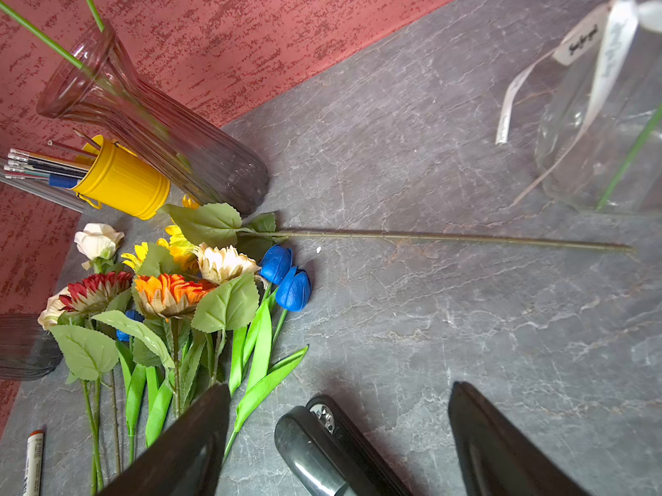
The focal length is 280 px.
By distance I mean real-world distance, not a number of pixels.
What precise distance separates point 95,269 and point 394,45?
0.62 m

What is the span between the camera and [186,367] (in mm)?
322

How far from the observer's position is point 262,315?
0.985 feet

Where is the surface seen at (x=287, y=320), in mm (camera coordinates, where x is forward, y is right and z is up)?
(313, -49, -75)

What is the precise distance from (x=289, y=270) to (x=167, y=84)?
15.52 inches

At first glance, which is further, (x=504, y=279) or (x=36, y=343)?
(x=36, y=343)

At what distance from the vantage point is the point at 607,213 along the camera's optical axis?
20.9 centimetres

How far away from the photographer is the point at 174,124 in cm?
29.4

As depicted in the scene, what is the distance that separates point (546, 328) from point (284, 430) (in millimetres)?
207

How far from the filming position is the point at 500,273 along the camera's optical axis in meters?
0.23

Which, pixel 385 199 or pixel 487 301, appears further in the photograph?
pixel 385 199

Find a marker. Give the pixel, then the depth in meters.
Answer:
(35, 460), 0.426 meters

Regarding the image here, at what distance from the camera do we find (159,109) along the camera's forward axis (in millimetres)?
281

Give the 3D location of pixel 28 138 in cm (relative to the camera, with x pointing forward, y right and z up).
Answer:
(56.5, -60.9, 20.6)

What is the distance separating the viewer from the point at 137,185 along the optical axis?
48.2 cm

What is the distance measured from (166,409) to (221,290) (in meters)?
0.18

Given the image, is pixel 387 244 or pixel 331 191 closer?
pixel 387 244

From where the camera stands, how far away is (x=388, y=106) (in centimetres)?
34.5
